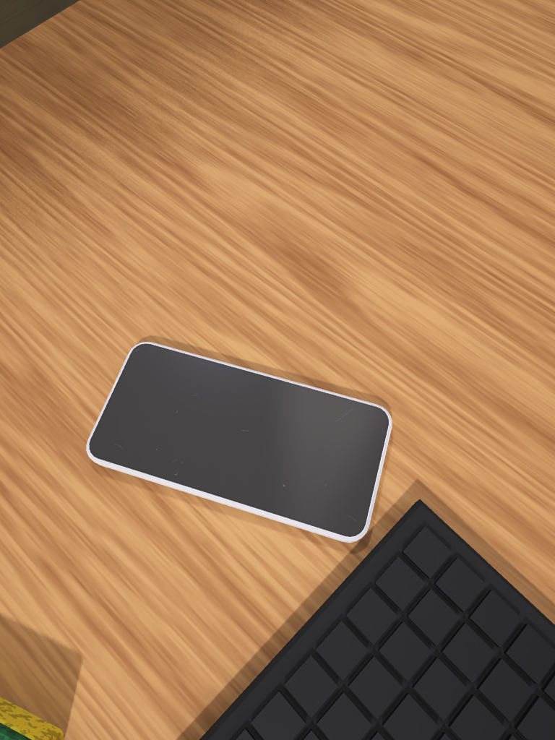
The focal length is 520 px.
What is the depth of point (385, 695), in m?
0.21
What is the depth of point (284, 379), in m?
0.28
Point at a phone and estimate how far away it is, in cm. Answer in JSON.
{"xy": [244, 440], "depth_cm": 27.0}
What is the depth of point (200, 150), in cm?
36.4
